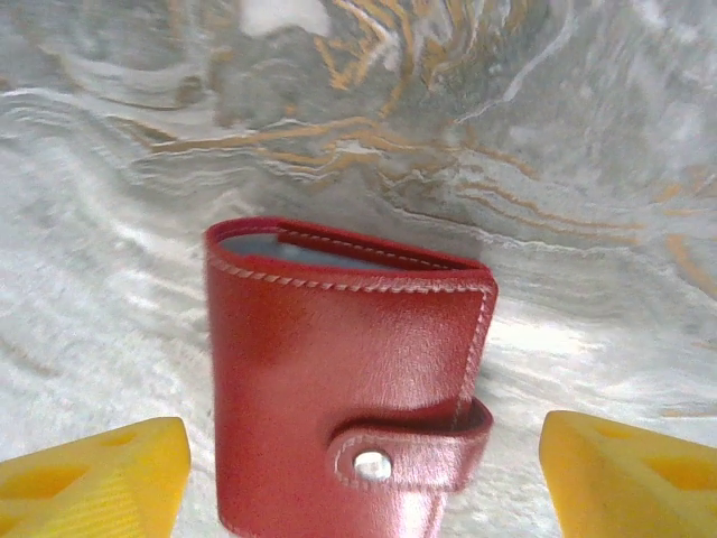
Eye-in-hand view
How far does the spot at (497, 397) lie from the point of view of this shot? Measure in cm. Reply in plain English.
The spot at (497, 397) lies at roughly 12.8 centimetres from the camera.
At what distance from the camera does the spot at (269, 223) appear? Measure in cm. Reply in plain English.
The spot at (269, 223) sits 11.7 centimetres from the camera.
Check whether the distance from the camera to the spot at (49, 372) exceeds 10 centimetres.
yep
How far is the spot at (542, 173) from me, looking through this camera? Measure in cm. Reply in plain English.
In this image, the depth of the spot at (542, 173) is roughly 10.1 centimetres.
Give me the range from the camera to the spot at (374, 461). Measure in cm. Reply in plain English.
The range from the camera to the spot at (374, 461) is 11.1 centimetres.
Can you tell how far the spot at (454, 258) is from the camera? Measure in cm. Reply in plain English.
The spot at (454, 258) is at a depth of 11.0 centimetres.
